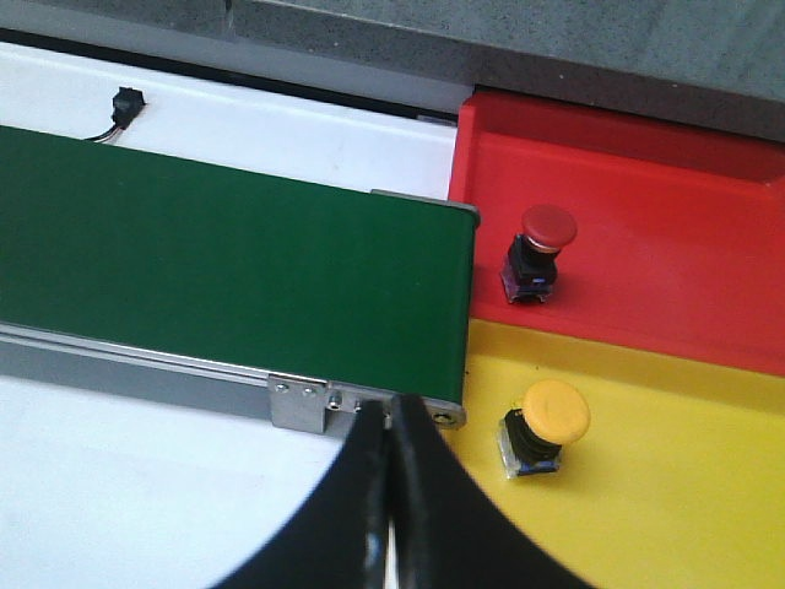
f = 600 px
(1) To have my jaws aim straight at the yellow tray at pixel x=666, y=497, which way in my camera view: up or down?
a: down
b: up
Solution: a: down
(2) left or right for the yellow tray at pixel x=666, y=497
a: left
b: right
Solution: b: right
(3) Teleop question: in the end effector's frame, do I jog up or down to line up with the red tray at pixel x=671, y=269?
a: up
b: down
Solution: b: down
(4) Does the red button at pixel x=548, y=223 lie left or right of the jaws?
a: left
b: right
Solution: b: right
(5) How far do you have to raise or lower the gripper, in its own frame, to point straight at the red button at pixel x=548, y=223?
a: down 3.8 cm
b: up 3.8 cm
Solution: a: down 3.8 cm
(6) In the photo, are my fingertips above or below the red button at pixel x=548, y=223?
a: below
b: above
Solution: a: below
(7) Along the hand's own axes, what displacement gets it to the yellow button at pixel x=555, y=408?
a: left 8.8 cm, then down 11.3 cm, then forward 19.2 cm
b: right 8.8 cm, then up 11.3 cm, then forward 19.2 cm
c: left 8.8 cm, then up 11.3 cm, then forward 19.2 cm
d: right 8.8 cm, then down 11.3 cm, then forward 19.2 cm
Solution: d: right 8.8 cm, then down 11.3 cm, then forward 19.2 cm
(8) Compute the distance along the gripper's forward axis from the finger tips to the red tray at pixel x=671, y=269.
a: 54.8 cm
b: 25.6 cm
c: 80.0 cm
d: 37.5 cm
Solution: d: 37.5 cm
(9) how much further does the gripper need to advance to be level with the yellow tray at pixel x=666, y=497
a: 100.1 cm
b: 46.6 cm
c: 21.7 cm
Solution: c: 21.7 cm
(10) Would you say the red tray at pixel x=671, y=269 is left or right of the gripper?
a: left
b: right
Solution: b: right
